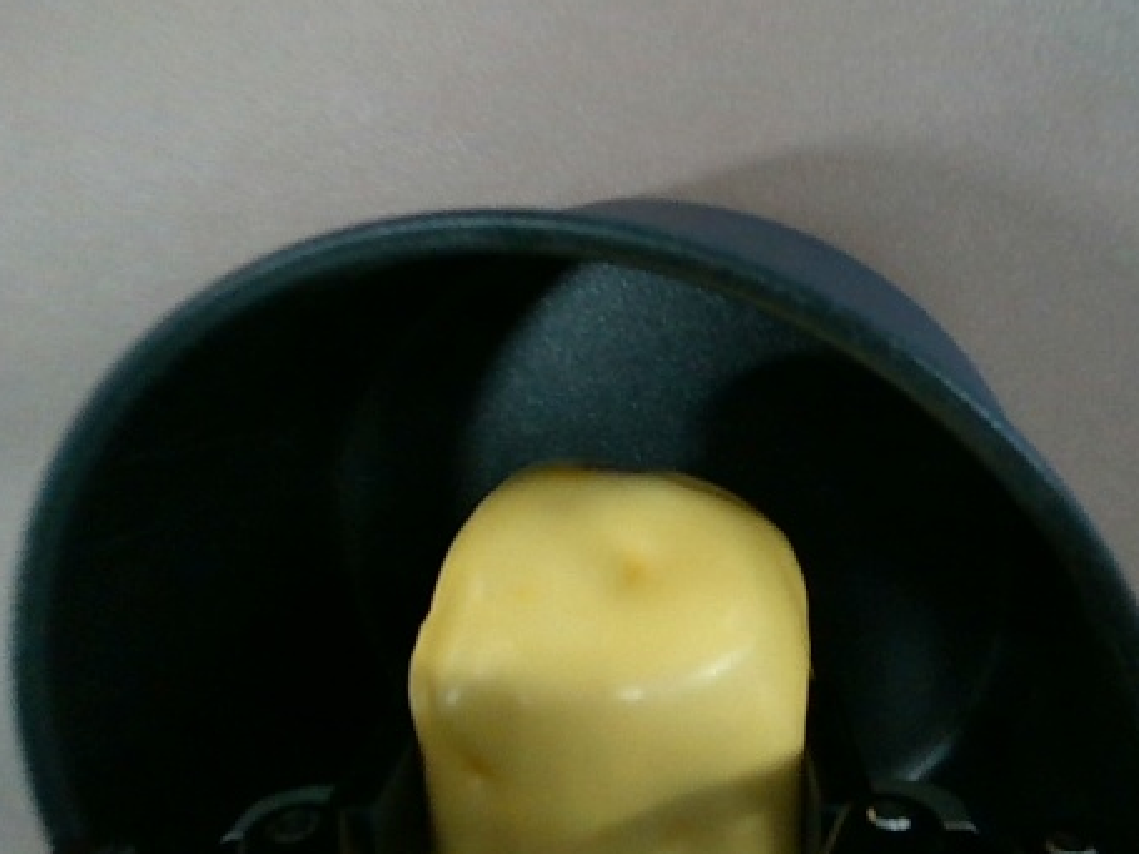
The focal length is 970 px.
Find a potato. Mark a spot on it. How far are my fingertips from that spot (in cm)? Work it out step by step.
Where the fingertips would meet: pixel (618, 727), depth: about 16.4 cm
Potato: pixel (614, 732), depth: about 12.7 cm
Ahead = object depth - fingertip depth = 12.7 - 16.4 = -3.7 cm
Right of the fingertips: about 0.2 cm
Down from the fingertips: about -1.3 cm
Straight-line distance = sqrt(ahead^2 + right^2 + down^2) = sqrt((-3.7)^2 + 0.2^2 + (-1.3)^2) = 3.9 cm
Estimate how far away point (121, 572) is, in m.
0.149
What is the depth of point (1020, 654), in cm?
20.1
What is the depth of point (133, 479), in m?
0.142
